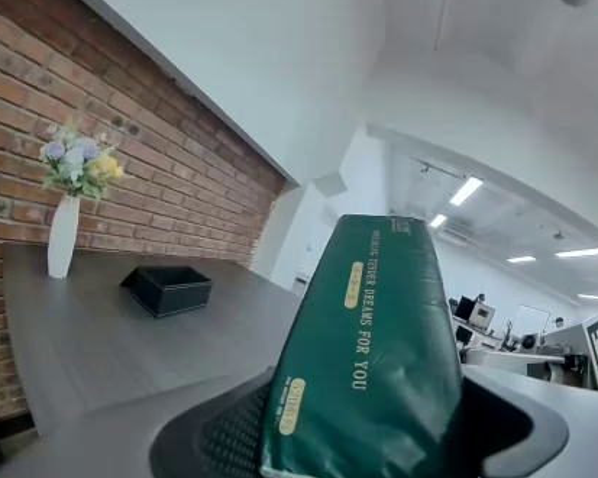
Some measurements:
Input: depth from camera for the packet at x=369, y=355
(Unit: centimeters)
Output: 8.4 cm
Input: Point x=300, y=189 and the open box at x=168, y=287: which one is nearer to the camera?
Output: the open box at x=168, y=287
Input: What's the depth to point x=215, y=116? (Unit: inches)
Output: 37.9 in
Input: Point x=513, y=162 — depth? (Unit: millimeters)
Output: 1053 mm
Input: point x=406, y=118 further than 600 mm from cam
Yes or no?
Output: yes
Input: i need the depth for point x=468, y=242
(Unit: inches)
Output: 167.6 in
